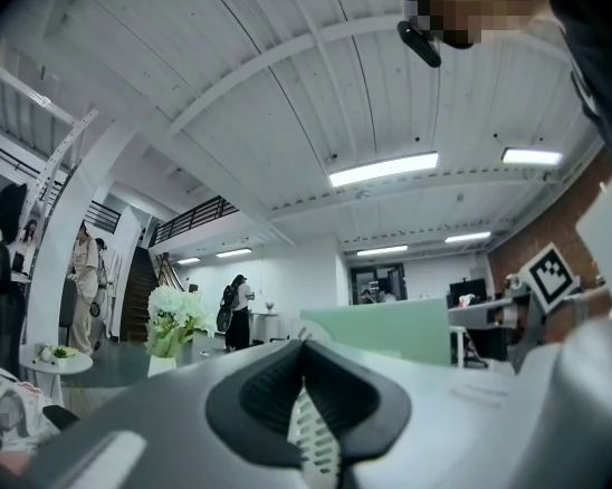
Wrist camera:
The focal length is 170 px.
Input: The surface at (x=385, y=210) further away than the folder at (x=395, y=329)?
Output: Yes
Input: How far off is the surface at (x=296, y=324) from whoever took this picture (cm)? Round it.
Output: In camera coordinates, the surface at (x=296, y=324) has a depth of 29 cm.
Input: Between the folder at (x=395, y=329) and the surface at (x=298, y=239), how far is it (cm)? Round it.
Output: From the surface at (x=298, y=239) to the folder at (x=395, y=329) it is 376 cm.
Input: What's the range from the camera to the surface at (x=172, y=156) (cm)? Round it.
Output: The depth of the surface at (x=172, y=156) is 151 cm.
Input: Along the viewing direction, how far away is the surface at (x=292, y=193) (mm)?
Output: The range from the camera to the surface at (x=292, y=193) is 2626 mm.
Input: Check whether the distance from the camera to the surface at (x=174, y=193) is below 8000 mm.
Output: Yes
